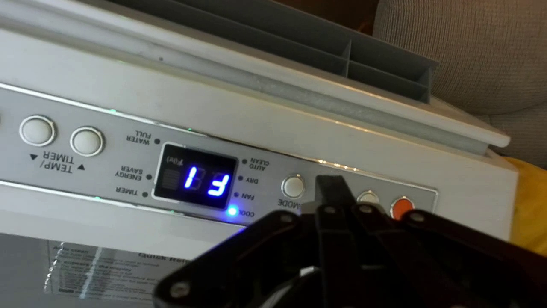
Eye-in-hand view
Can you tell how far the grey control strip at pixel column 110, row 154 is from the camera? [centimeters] I'd say 17 cm.
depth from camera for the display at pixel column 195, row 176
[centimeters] The display at pixel column 195, row 176 sits about 18 cm away.
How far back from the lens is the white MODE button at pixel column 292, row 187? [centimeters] Somewhere near 19 cm.
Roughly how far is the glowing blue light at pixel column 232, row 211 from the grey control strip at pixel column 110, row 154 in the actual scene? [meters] roughly 0.07 m
